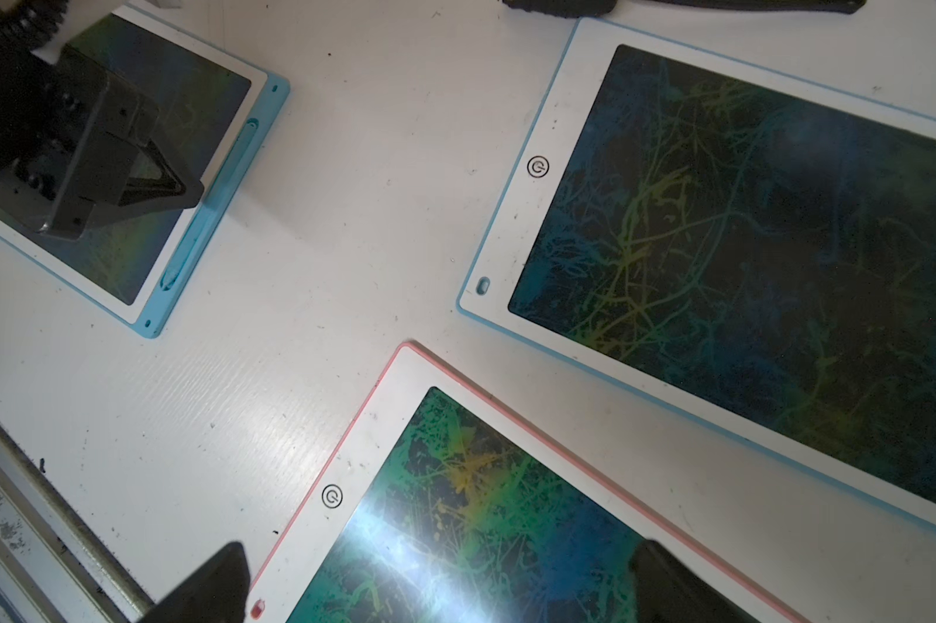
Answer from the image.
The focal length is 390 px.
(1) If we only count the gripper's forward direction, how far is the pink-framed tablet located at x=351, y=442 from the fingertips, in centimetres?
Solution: Something like 12.1 cm.
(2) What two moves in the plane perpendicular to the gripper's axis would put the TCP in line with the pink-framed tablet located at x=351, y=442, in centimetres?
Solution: It's 4.8 cm to the left and 6.3 cm down in the gripper's frame.
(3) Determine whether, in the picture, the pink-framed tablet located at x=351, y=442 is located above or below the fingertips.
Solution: In the picture, the pink-framed tablet located at x=351, y=442 is above the fingertips.
